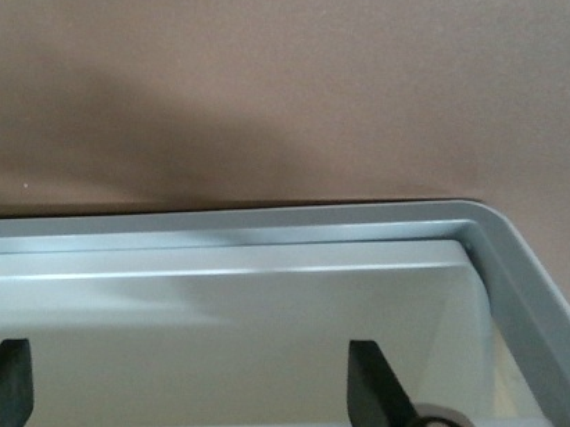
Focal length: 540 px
Query: Give the distance from the end effector fingertips to the drawer located at (495,259).
(A) 10.6cm (B) 16.4cm (C) 25.3cm
Result: A
